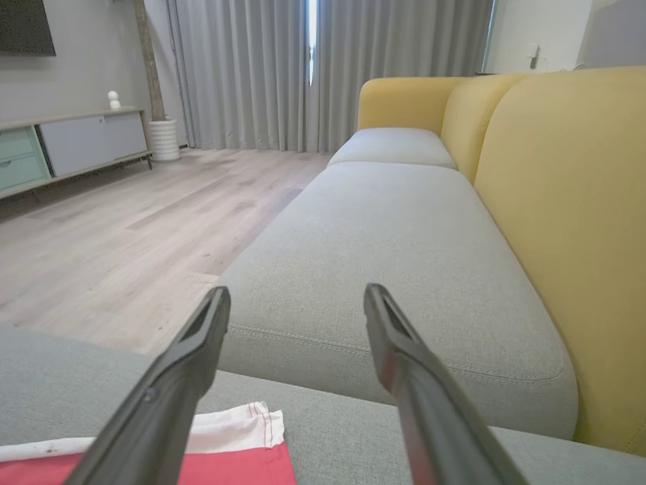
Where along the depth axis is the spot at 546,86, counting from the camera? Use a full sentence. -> From the look of it, the spot at 546,86 is 0.87 m from the camera.
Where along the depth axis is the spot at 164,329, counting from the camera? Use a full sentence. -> From the look of it, the spot at 164,329 is 0.93 m from the camera.
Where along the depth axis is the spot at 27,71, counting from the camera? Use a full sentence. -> From the look of it, the spot at 27,71 is 2.00 m from the camera.
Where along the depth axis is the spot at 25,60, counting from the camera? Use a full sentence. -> From the look of it, the spot at 25,60 is 1.98 m from the camera.
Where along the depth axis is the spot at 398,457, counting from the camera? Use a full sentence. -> From the look of it, the spot at 398,457 is 0.27 m from the camera.
